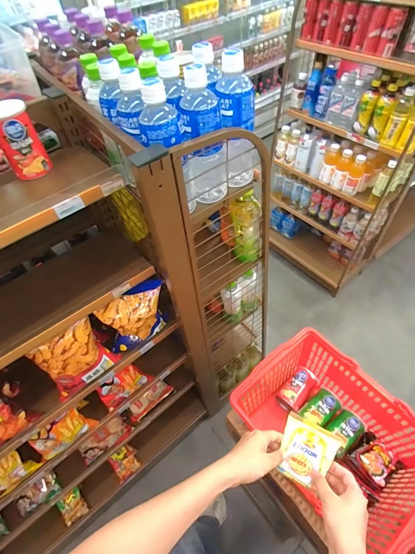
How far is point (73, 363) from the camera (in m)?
0.679
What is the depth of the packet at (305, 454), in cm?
54.7
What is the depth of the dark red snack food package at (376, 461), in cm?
75.6
